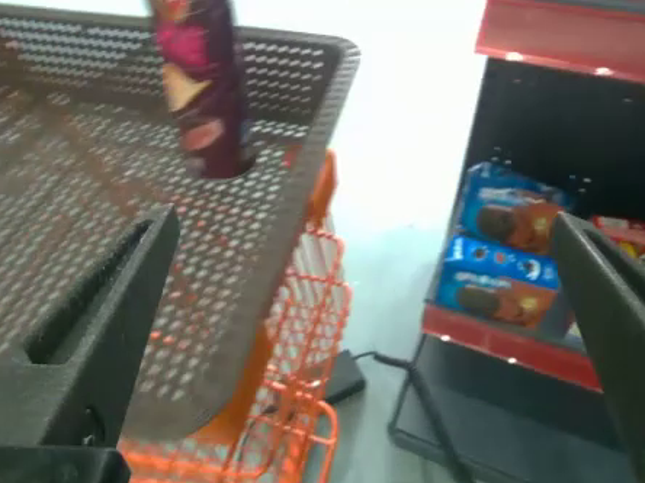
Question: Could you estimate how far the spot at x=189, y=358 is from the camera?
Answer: about 29.8 cm

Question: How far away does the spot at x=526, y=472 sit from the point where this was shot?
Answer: about 86.1 cm

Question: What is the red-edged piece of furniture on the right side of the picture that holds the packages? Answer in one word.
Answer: Shelf

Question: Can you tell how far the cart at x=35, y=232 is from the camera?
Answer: about 38.4 cm

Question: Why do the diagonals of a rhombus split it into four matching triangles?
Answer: Its four sides are equal and its diagonals bisect each other at right angles, so the four right triangles are congruent.

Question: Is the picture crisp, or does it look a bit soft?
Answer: A bit soft and blurry

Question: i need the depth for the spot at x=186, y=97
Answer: about 34.4 cm

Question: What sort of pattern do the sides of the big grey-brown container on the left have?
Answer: They are covered with rows of small holes, like a mesh.

